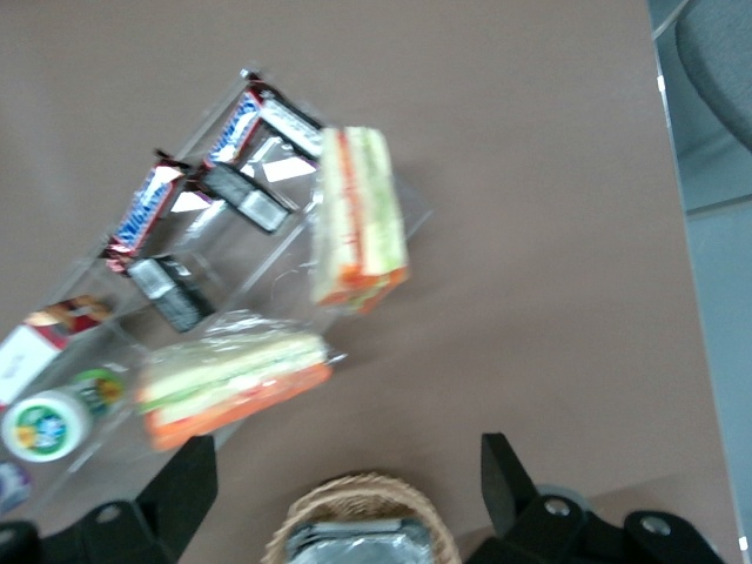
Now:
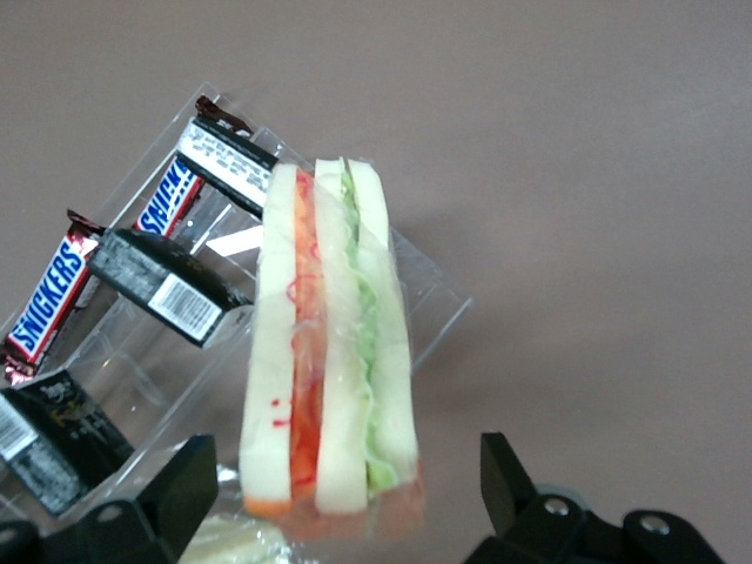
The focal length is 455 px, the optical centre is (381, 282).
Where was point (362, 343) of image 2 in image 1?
[380, 216]
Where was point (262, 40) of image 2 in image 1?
[291, 30]
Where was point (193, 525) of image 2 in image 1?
on the gripper
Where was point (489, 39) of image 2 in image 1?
[452, 40]
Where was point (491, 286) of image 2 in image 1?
[446, 214]
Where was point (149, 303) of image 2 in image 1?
[241, 207]
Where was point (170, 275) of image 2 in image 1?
[255, 191]
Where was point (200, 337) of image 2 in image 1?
[272, 229]
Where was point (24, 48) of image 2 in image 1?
[109, 24]
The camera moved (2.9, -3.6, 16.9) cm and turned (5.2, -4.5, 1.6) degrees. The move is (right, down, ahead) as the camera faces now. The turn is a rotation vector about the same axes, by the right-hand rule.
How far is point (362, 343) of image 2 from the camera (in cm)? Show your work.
Match in image 1: (380, 216)
Lens distortion: small
With the camera's turn undone = (380, 216) rotated by (-5.2, 4.5, -1.6) degrees = (414, 257)
Disparity in y = 257 − 343 = -86 px
Pixels from centre = 257 − 282 = -25 px
Depth = (focal length × move down − pixels from centre × move ahead) / disparity = (455 × (-3.6) − (-25) × 16.9) / (-86) = (-1638 − (-422.5)) / (-86) = -1215.5 / (-86) = 14.1 cm
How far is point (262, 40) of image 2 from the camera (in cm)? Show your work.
Match in image 1: (291, 30)
Lens distortion: small
With the camera's turn undone = (291, 30) rotated by (-5.2, 4.5, -1.6) degrees = (325, 86)
Disparity in x = 325 − 262 = 63 px
Pixels from centre = 325 − 381 = -56 px
Depth = (focal length × move right − pixels from centre × move ahead) / disparity = (455 × 2.9 − (-56) × 16.9) / 63 = (1319.5 − (-946.4)) / 63 = 2265.9 / 63 = 36.0 cm
